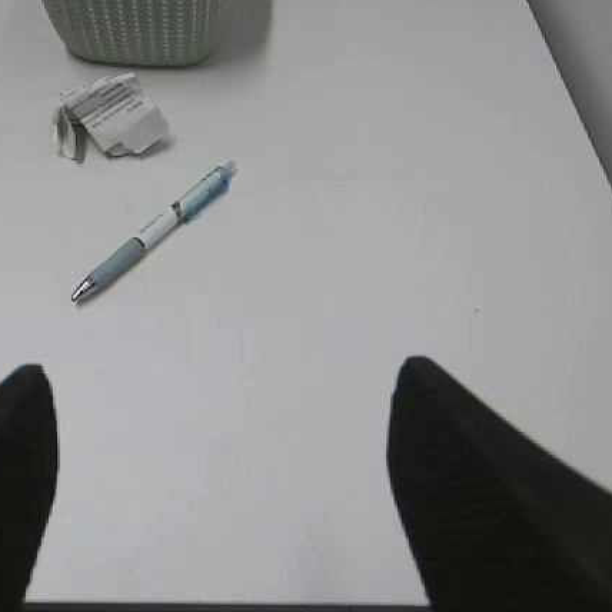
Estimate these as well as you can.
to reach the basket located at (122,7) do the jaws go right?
no
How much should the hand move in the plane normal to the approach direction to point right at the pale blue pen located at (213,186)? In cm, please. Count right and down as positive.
[-0.3, 6.5]
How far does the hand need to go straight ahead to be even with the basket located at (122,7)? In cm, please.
41.5
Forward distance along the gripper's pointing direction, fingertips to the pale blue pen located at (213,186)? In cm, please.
33.3
